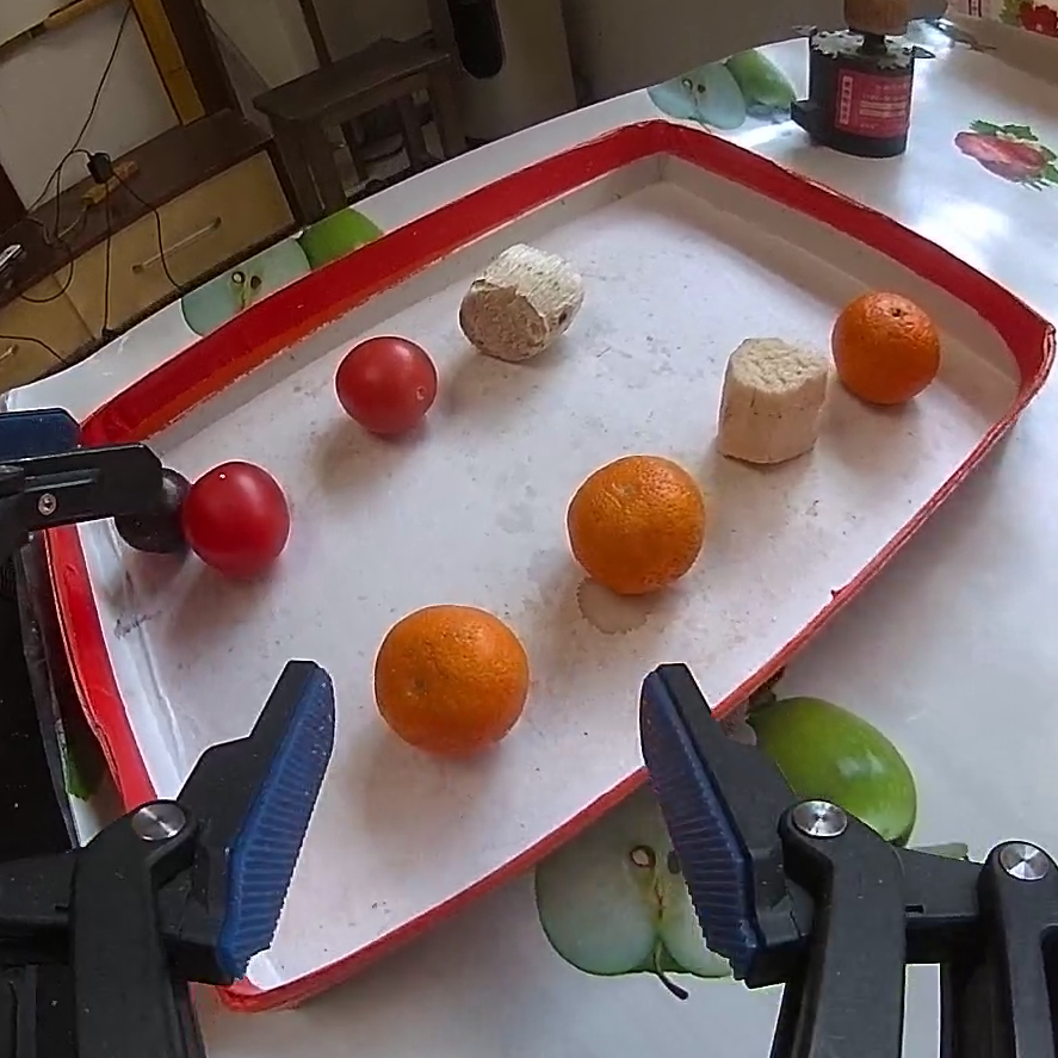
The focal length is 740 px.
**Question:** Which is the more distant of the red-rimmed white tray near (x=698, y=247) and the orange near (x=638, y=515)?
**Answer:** red-rimmed white tray

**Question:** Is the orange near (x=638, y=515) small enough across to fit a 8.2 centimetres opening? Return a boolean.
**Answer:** true

